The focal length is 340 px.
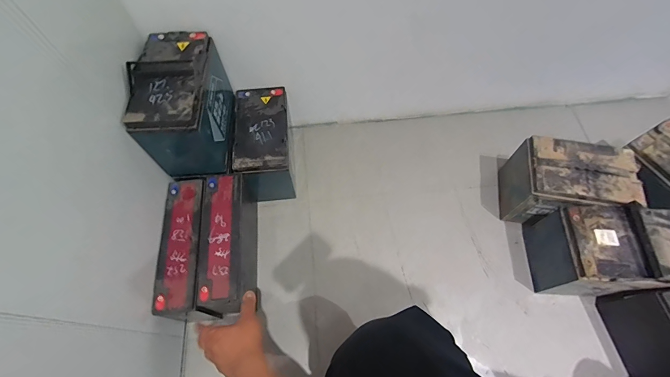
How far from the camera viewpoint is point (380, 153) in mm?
963

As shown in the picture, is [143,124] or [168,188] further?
[168,188]

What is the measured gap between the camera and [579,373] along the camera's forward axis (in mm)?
732

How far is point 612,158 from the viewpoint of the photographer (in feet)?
2.482

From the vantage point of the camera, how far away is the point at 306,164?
0.938 m

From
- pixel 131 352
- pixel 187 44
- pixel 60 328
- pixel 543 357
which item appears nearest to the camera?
pixel 60 328

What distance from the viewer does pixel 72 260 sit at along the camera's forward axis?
1.754ft

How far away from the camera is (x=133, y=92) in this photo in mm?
594

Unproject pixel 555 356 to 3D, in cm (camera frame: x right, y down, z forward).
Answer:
(48.7, 37.0, 74.3)

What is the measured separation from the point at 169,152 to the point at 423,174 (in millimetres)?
627

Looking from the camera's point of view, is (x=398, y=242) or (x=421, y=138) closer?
(x=398, y=242)

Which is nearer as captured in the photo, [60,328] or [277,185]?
[60,328]

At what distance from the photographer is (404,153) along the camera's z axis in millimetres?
954

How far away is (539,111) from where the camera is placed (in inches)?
41.42

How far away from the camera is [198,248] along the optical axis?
65.3 centimetres

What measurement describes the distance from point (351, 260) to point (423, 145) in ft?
1.288

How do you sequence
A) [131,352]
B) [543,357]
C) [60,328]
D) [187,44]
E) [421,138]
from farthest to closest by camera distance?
[421,138]
[543,357]
[187,44]
[131,352]
[60,328]

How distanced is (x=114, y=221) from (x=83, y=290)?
0.122 meters

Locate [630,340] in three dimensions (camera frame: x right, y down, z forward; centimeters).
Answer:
(68.2, 35.0, 77.7)

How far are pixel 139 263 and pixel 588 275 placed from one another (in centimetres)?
84.3

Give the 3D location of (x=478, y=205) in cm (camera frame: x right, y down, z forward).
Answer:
(37.7, 4.4, 88.7)

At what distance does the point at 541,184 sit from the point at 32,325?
904mm

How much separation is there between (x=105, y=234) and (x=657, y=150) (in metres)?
1.164
